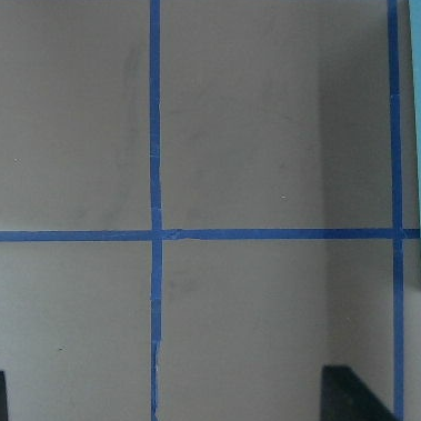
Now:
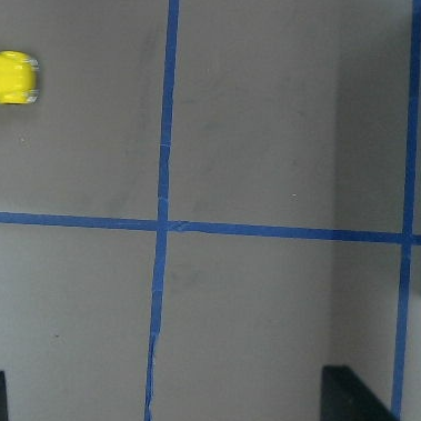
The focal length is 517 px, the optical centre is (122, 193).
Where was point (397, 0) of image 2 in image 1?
[371, 1]
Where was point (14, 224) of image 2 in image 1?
[13, 243]
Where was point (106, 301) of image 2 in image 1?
[106, 312]
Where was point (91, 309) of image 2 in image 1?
[92, 321]
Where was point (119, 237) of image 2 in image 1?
[115, 248]
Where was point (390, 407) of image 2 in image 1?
[392, 401]
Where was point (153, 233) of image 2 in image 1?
[149, 243]
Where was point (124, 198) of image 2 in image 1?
[118, 210]
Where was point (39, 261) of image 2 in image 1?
[39, 277]
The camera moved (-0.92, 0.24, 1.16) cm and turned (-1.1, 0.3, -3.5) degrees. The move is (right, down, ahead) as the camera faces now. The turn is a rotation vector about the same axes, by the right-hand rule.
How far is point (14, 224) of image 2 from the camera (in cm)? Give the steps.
In image 1: (13, 243)
Lens distortion: small
With the camera's turn undone = (13, 243) rotated by (1.1, -0.3, 3.5) degrees = (8, 226)
Parallax in x = 8 - 14 = -6 px, too small to triangulate
Depth: about 49.3 cm
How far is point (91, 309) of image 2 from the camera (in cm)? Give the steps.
In image 1: (92, 321)
Lens distortion: small
With the camera's turn undone = (92, 321) rotated by (1.1, -0.3, 3.5) degrees = (82, 308)
Parallax in x = 82 - 91 = -9 px, too small to triangulate
Depth: about 49.4 cm
